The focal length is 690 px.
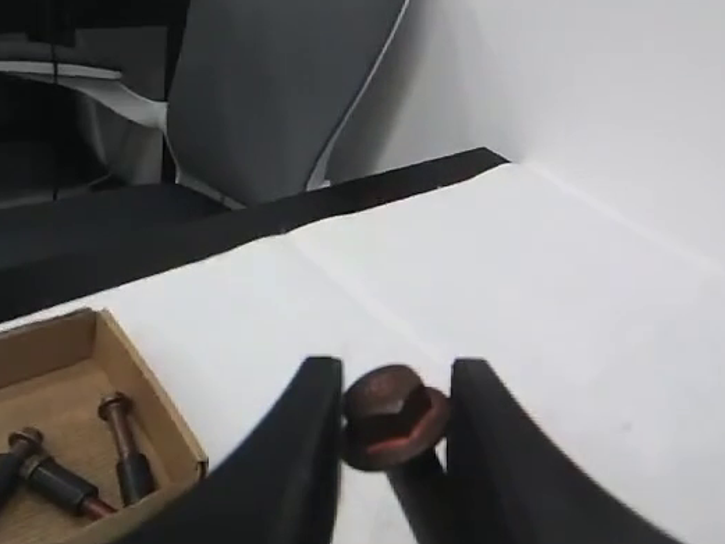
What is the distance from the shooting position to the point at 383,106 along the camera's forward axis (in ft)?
3.522

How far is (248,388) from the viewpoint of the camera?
0.501 meters

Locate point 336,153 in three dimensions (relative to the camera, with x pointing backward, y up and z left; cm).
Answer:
(-117.7, 20.5, 4.6)

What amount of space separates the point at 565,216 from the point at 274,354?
42.6 cm

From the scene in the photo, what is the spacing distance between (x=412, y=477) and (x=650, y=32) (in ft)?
2.462

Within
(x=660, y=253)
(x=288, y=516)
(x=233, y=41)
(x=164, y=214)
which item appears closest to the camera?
(x=288, y=516)

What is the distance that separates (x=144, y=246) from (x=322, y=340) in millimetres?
191

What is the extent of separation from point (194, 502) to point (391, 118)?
1.028 metres

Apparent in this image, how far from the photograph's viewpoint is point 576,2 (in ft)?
2.572

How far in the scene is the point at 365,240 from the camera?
0.685 metres

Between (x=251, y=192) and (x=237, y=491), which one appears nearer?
(x=237, y=491)

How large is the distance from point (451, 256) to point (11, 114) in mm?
1884

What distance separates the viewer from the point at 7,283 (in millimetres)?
553

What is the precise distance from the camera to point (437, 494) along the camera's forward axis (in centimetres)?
11.8

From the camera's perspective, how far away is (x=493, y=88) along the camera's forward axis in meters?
0.909

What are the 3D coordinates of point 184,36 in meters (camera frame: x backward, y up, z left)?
(-1.178, 0.406, 0.307)

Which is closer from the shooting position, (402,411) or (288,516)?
(288,516)

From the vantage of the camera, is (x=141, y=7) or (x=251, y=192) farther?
(x=141, y=7)

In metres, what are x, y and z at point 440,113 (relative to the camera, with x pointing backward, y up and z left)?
(-0.990, 0.233, -0.114)

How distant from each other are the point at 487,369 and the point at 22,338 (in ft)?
1.395

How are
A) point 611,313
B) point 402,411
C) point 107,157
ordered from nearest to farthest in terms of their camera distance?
point 402,411
point 611,313
point 107,157

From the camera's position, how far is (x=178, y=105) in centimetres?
120.9

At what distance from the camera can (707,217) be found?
2.465 ft
